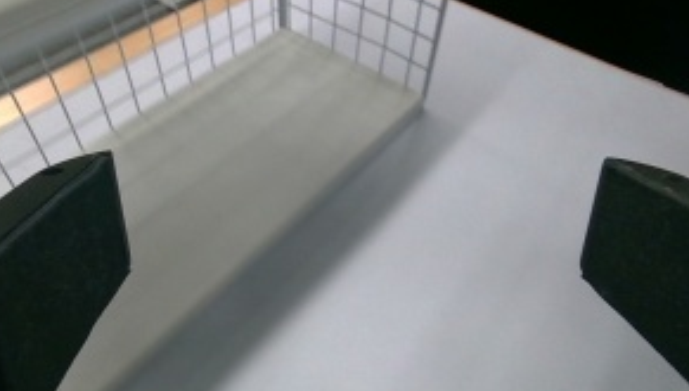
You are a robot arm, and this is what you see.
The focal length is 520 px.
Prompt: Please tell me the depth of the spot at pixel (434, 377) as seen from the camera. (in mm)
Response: 281 mm

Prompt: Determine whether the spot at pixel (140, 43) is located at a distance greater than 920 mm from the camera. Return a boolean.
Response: false

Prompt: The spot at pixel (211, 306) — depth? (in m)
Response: 0.297 m

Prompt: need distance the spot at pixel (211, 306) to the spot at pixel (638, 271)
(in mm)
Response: 252 mm

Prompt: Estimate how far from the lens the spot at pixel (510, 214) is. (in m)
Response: 0.360 m

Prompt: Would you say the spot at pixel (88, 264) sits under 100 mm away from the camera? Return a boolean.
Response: true

